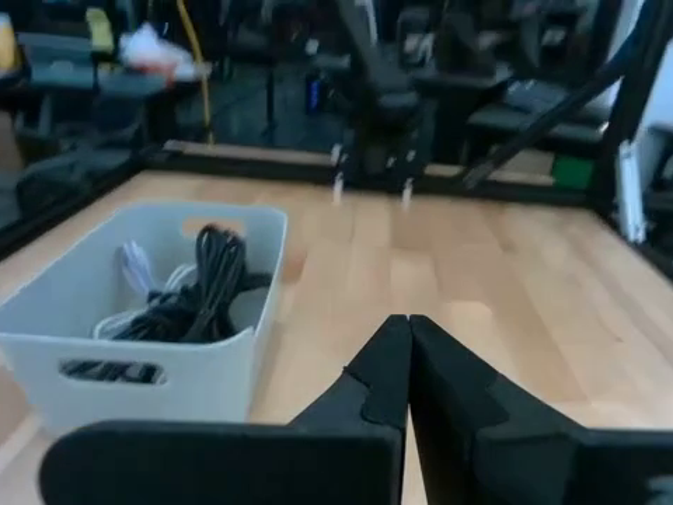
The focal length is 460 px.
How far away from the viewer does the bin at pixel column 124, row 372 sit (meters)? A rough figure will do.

Roughly 0.28 meters.

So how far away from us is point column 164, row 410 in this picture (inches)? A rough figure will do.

I'd estimate 11 inches.

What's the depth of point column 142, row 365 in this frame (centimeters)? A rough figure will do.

Point column 142, row 365 sits about 28 centimeters away.

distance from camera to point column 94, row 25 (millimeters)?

It's roughly 2084 millimeters from the lens.

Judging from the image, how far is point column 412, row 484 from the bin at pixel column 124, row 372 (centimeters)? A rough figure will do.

19 centimeters

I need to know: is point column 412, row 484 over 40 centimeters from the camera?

No

